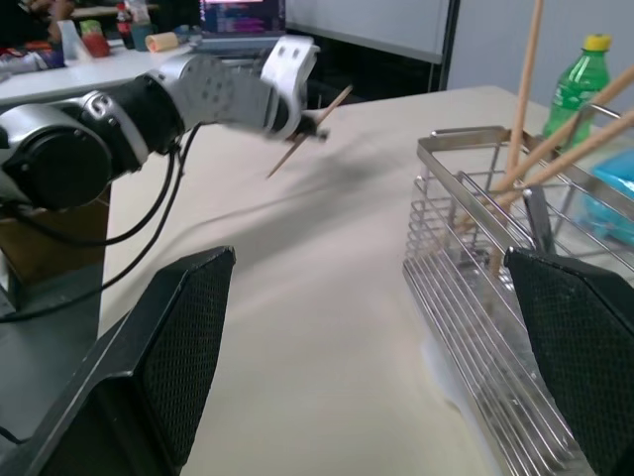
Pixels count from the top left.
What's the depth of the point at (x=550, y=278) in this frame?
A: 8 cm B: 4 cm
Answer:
A
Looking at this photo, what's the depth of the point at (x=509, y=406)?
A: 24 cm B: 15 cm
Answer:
A
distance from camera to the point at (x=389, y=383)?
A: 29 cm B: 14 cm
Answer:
A
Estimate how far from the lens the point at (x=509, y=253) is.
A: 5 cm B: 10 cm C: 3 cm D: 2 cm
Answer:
B
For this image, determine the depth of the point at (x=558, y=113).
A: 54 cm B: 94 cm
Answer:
A
